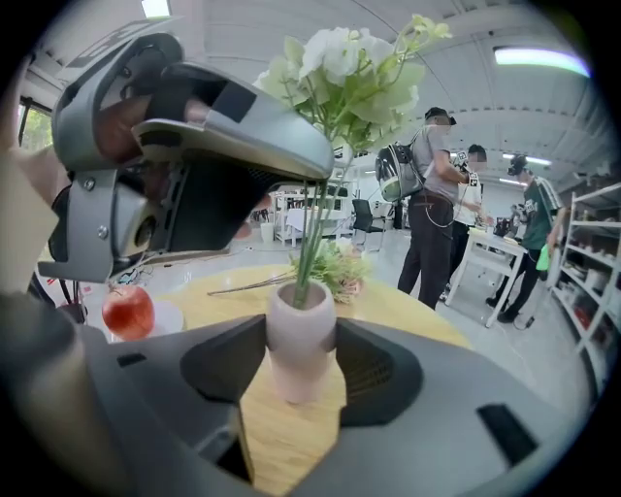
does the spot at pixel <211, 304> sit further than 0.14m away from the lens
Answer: yep
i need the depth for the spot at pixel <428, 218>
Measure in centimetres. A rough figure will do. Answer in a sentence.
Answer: The z-distance from the camera to the spot at pixel <428, 218> is 81cm.
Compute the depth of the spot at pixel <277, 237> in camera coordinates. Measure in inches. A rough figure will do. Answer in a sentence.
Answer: The spot at pixel <277, 237> is at a depth of 133in.
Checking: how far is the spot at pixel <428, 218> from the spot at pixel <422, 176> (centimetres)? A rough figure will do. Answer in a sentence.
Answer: Going straight from the spot at pixel <428, 218> to the spot at pixel <422, 176> covers 30cm.
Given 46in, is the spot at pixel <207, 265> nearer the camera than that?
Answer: nope
